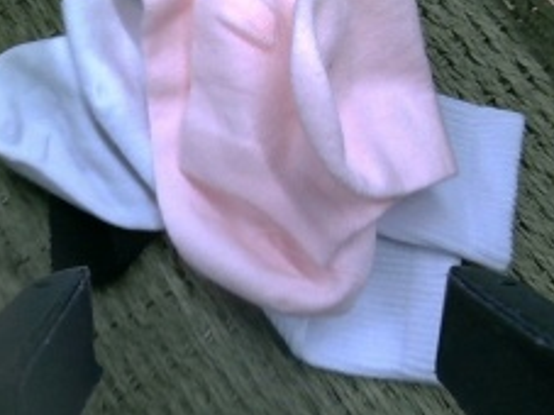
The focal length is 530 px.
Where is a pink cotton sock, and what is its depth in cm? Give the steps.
Position in the image: (281, 167)
Edges: (155, 152), (440, 127)
Apparent span = sqrt((440 - 155)**2 + (152 - 127)**2) = 286 px
Physical span ~ 10.1 cm
Distance from the camera = focal length * physical span / apparent span = 530 * 10.1 / 286 = 18.7 cm
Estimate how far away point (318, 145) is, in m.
0.160
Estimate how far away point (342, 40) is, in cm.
17.4
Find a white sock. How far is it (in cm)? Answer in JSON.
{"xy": [69, 140], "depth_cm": 21.2}
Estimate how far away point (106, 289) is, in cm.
22.1
